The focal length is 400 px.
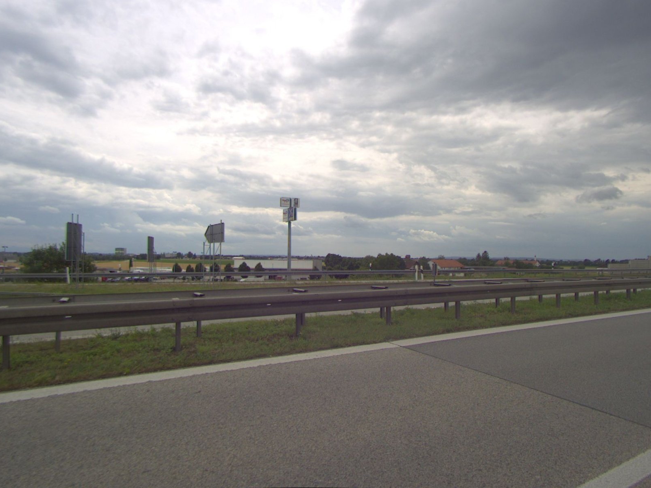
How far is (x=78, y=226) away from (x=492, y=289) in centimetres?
2229

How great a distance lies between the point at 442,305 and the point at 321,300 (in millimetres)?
4339

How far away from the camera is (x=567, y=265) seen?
42.1 m

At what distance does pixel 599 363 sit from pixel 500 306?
489 centimetres

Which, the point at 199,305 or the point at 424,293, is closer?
the point at 199,305

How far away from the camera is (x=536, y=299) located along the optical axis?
1164 centimetres

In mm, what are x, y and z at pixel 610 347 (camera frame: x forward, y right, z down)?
(6456, 4438, 1548)

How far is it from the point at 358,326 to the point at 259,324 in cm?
184

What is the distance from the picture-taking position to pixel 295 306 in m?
6.35

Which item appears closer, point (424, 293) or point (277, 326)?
point (277, 326)

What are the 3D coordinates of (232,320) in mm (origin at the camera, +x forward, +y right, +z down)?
(7715, -1810, 1426)

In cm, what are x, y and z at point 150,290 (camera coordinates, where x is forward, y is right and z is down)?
(664, -296, 75)

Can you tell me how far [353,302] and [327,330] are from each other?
84 centimetres

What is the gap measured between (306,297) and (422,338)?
199cm

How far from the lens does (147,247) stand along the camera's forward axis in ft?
104

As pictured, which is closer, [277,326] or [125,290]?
[125,290]

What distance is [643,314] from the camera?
9793 millimetres

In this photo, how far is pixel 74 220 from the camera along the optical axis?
71.6 ft

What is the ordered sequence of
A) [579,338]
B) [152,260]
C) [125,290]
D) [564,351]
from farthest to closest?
[152,260], [579,338], [125,290], [564,351]

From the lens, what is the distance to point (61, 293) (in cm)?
681

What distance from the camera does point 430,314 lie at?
8.65 meters

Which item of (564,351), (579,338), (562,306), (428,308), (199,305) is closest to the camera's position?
(199,305)

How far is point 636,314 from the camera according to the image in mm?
9783
